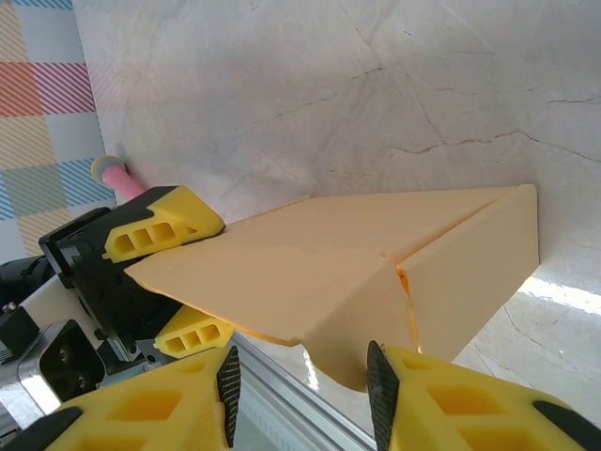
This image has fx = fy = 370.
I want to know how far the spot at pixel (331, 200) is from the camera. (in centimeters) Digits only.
24.9

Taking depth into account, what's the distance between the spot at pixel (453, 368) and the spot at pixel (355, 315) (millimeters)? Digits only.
30

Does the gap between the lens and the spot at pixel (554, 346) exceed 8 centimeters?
yep

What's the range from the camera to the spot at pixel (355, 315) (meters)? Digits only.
0.099

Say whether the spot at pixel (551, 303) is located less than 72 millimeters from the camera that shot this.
nope

